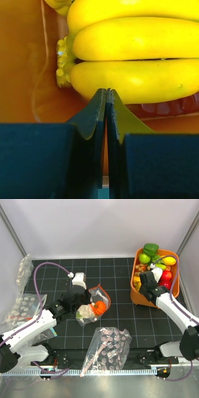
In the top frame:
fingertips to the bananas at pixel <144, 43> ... 5 cm
